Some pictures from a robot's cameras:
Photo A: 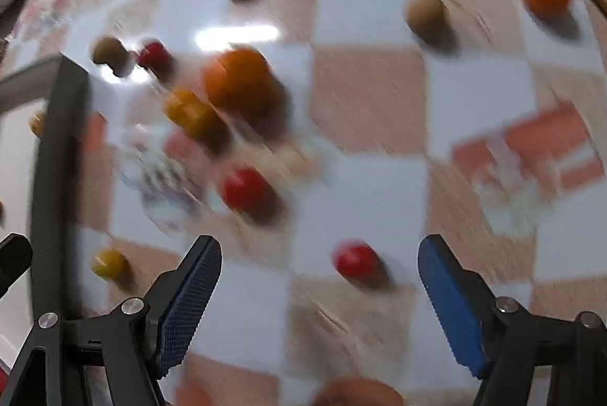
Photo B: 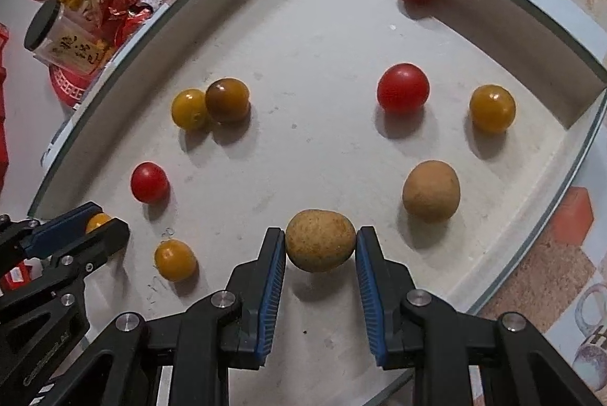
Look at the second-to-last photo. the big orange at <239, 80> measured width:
4 cm
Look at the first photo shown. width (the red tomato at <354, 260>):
2 cm
